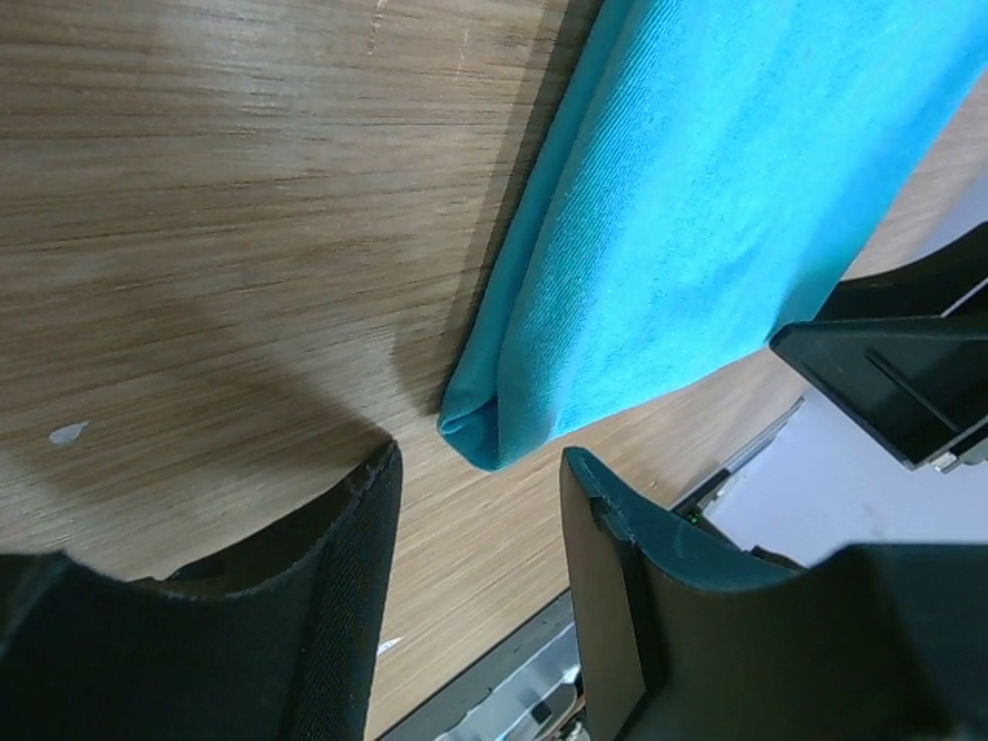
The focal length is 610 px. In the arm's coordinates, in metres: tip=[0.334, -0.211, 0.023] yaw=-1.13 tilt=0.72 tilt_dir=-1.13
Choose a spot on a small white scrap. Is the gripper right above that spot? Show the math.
Small white scrap: pixel (64, 436)
Going straight down, the gripper lands at: (481, 448)
Gap right in the picture: about -0.067 m
Gap up in the picture: about 0.056 m
Picture right, in the arm's axes = (cos(yaw), sin(yaw)) = (cos(-1.13), sin(-1.13)) = (0.427, -0.904)
Picture up, in the arm's axes = (-sin(yaw), cos(yaw)) = (0.904, 0.427)
Move = gap right * picture right + gap up * picture up = -0.067 * (0.427, -0.904) + 0.056 * (0.904, 0.427) = (0.022, 0.084) m
Goal = tip + move = (0.334, -0.211) + (0.022, 0.084) = (0.356, -0.127) m
Distance to move = sqrt(0.022^2 + 0.084^2) = 0.087 m
Lined up (within 0.02 m)? 0.087 >= 0.02, so no
